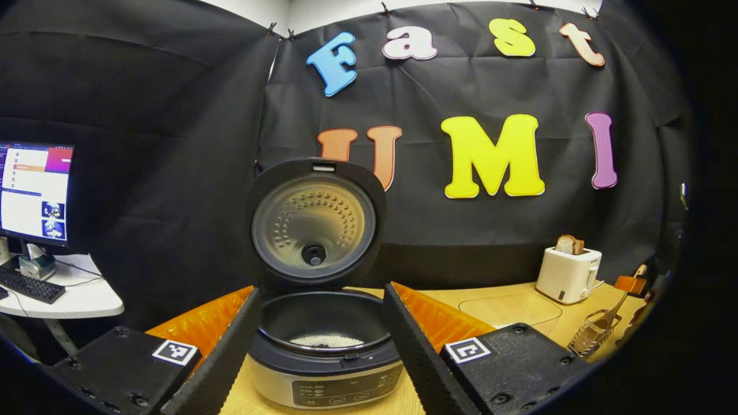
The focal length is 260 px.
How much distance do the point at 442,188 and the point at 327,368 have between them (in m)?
0.658

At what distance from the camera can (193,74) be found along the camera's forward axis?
61.8 cm

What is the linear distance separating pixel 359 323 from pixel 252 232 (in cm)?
23.9

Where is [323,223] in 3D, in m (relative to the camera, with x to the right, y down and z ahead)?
(-0.066, 0.027, 0.362)

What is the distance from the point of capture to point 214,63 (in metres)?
0.677

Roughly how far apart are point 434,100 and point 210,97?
821 millimetres

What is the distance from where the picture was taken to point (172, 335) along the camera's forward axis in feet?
0.223

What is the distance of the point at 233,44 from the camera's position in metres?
0.720

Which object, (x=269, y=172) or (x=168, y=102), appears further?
(x=168, y=102)

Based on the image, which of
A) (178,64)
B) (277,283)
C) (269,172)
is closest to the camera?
(269,172)

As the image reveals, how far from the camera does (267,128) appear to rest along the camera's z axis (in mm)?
910

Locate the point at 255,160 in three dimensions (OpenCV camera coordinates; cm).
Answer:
(-46.0, -21.4, 91.9)

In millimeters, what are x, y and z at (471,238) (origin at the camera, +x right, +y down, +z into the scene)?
(310, 112, 707)

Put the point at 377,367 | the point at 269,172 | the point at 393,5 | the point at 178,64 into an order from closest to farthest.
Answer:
the point at 377,367 → the point at 269,172 → the point at 178,64 → the point at 393,5

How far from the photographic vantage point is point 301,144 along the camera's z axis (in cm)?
89.5

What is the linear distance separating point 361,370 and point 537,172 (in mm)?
730

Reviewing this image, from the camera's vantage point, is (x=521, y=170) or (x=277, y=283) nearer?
(x=277, y=283)

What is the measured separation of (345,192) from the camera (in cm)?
34.6

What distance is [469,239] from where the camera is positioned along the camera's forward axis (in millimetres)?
708

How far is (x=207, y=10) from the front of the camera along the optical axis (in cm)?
53.7

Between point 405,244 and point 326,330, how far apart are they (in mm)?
429

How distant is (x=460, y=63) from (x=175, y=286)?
1.348m

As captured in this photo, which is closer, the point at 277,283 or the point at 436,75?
the point at 277,283
